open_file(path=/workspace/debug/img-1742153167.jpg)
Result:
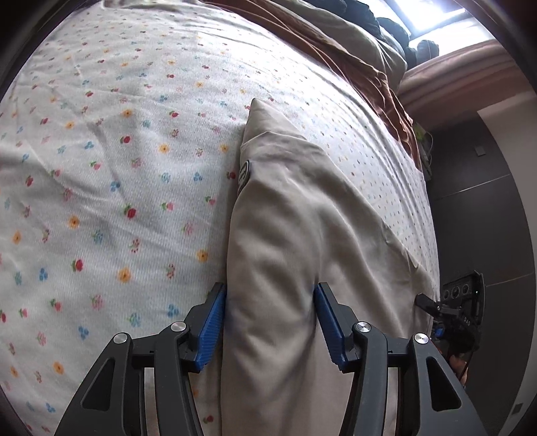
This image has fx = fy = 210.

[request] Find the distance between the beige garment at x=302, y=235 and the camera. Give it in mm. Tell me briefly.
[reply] Its depth is about 119 millimeters.
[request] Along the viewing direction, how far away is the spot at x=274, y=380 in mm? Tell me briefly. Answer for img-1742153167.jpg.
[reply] That's 87 millimeters.
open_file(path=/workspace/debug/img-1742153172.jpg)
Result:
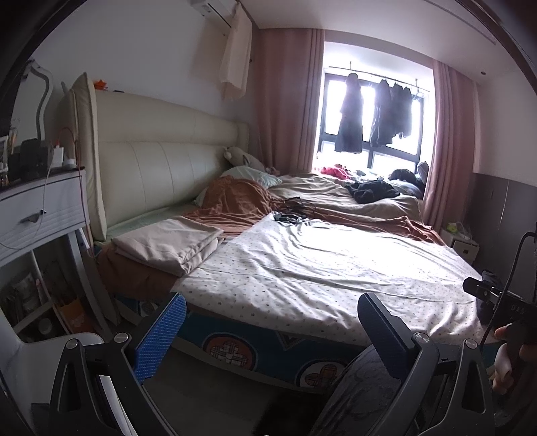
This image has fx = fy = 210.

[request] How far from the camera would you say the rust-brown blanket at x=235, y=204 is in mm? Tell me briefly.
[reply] The rust-brown blanket at x=235, y=204 sits about 1168 millimeters away.
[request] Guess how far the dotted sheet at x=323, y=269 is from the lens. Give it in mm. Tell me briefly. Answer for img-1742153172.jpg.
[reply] Roughly 620 millimeters.
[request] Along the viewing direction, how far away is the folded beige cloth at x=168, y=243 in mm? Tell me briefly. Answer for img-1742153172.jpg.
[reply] Close to 613 millimeters.
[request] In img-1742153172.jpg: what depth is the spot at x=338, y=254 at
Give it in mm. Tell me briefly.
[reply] The camera is 755 millimeters from the spot at x=338, y=254.
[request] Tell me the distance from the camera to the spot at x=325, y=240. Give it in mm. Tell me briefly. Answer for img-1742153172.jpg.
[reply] Approximately 905 millimeters.
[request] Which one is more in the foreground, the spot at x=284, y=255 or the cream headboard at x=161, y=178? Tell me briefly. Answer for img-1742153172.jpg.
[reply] Closer: the spot at x=284, y=255
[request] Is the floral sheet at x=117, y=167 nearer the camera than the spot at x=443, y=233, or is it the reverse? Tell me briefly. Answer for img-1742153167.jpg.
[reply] The floral sheet at x=117, y=167 is nearer.
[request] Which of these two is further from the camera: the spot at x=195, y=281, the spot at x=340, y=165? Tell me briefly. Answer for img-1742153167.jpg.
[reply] My answer is the spot at x=340, y=165.
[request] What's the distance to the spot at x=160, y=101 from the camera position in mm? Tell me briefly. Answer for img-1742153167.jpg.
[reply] 122 millimeters, roughly.
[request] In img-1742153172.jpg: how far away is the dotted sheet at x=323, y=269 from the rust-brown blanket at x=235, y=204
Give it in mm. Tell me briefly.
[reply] 710 millimeters or so.
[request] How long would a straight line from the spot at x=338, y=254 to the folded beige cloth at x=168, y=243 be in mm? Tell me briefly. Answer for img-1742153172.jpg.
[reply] Looks like 613 millimeters.
